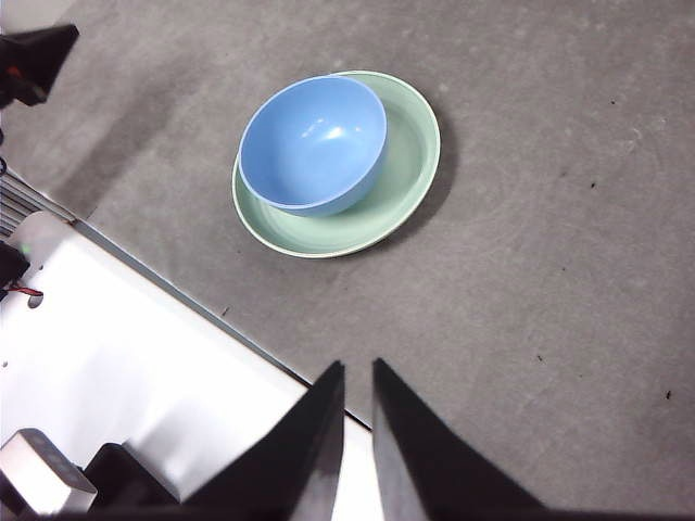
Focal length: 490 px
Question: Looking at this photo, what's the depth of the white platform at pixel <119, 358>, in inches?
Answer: Looks like 17.7 in.

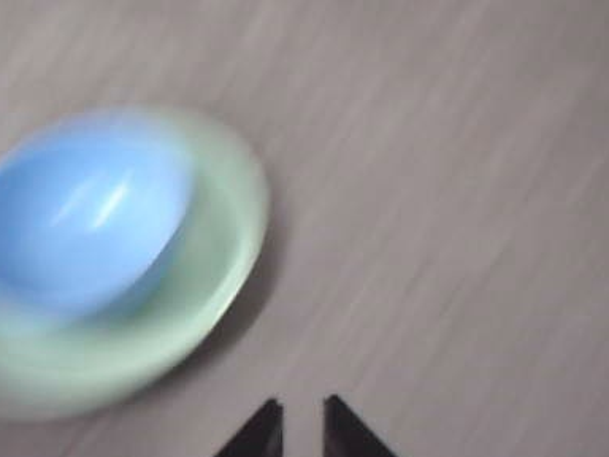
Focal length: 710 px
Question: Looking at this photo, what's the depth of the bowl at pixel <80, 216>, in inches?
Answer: Looks like 18.6 in.

